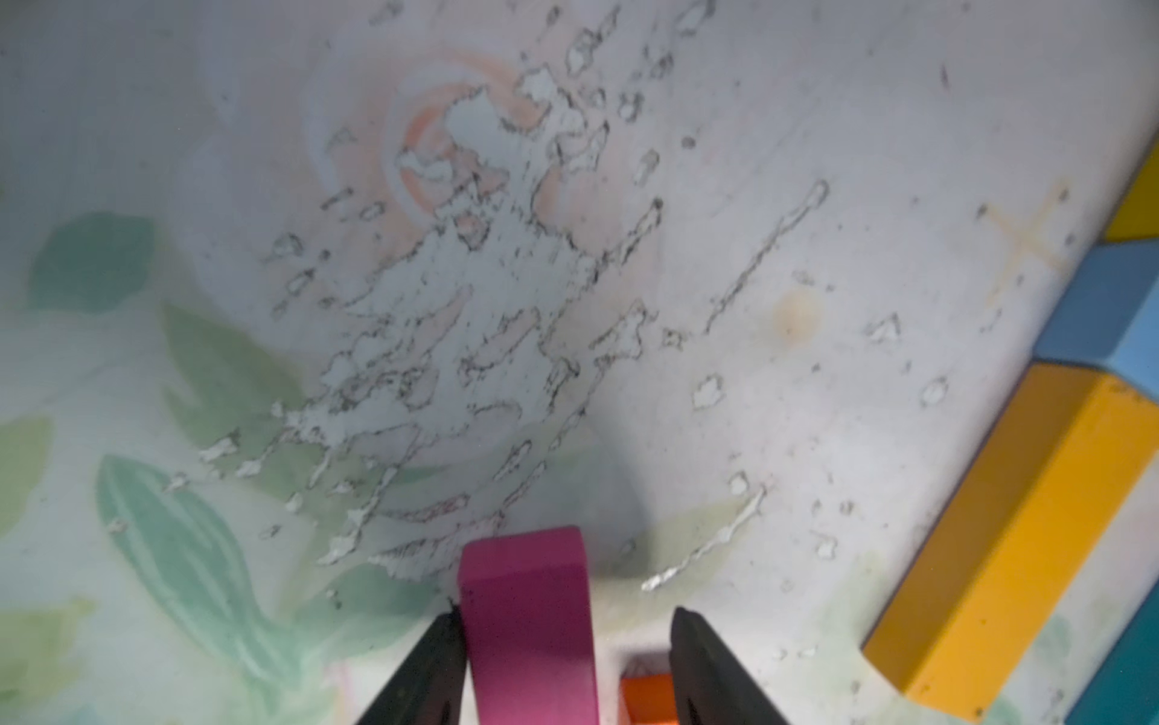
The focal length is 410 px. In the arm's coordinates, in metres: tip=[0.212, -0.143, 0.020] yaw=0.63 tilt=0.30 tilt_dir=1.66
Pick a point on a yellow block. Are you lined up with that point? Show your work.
Yellow block: at (923, 640)
Spot straight below the gripper: (569, 615)
Offset right in the image ~ 0.095 m
Offset up in the image ~ -0.016 m
Image right, in the arm's axes = (cos(yaw), sin(yaw)) = (cos(0.63), sin(0.63)) = (0.808, 0.589)
Image up, in the arm's axes = (-sin(yaw), cos(yaw)) = (-0.589, 0.808)
Move = offset right * image right + offset up * image up = 0.095 * (0.808, 0.589) + (-0.016) * (-0.589, 0.808) = (0.086, 0.043) m
New position = tip + move = (0.212, -0.143) + (0.086, 0.043) = (0.298, -0.100) m
Length of the move = sqrt(0.086**2 + 0.043**2) = 0.096 m
Lined up (within 0.02 m)? 0.096 >= 0.02, so no
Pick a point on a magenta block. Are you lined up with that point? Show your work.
Magenta block: at (525, 605)
Spot straight below the gripper: (569, 615)
Offset right in the image ~ -0.010 m
Offset up in the image ~ 0.007 m
Image right, in the arm's axes = (cos(yaw), sin(yaw)) = (cos(0.63), sin(0.63)) = (0.808, 0.589)
Image up, in the arm's axes = (-sin(yaw), cos(yaw)) = (-0.589, 0.808)
Move = offset right * image right + offset up * image up = -0.010 * (0.808, 0.589) + 0.007 * (-0.589, 0.808) = (-0.012, 0.000) m
New position = tip + move = (0.212, -0.143) + (-0.012, 0.000) = (0.200, -0.143) m
Length of the move = sqrt((-0.012)**2 + 0.000**2) = 0.012 m
Lined up (within 0.02 m)? 0.012 < 0.02, so yes
